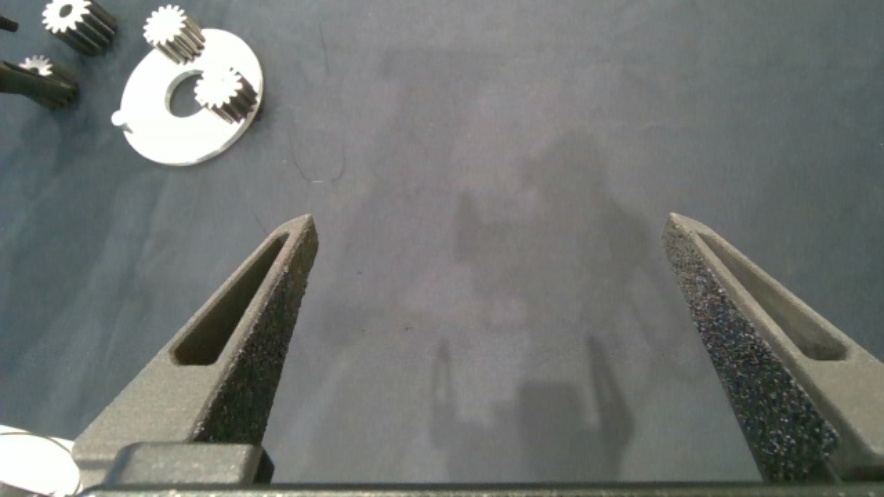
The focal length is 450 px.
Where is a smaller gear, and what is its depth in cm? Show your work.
Position in the image: (225, 91)
Opposite edges: (215, 112), (238, 73)
Apparent span = √((238 - 215)² + (112 - 73)²) = 45 px
True span ≈ 3.6 cm
Distance = focal length · true span / apparent span = 450 · 3.6 / 45 = 36.0 cm
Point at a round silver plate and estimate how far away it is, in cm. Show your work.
Position in the image: (176, 140)
Opposite edges: (137, 151), (245, 44)
Apparent span = √((245 - 137)² + (151 - 44)²) = 152 px
True span ≈ 13.0 cm
Distance = focal length · true span / apparent span = 450 · 13.0 / 152 = 38.5 cm
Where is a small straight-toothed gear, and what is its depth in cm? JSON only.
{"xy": [173, 33], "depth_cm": 37.2}
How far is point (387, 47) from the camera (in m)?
0.374
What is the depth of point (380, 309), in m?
0.317
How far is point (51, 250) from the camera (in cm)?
37.9
